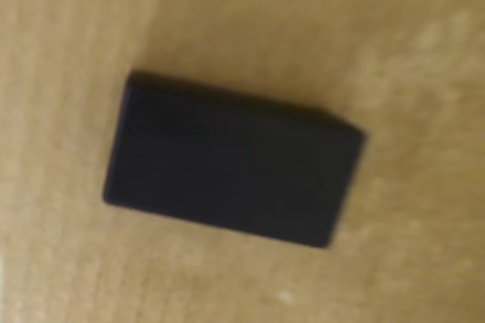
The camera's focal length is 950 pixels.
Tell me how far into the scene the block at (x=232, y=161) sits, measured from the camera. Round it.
About 14 cm
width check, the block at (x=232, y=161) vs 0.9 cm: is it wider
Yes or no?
Yes
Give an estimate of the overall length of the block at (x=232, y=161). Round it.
About 4 cm
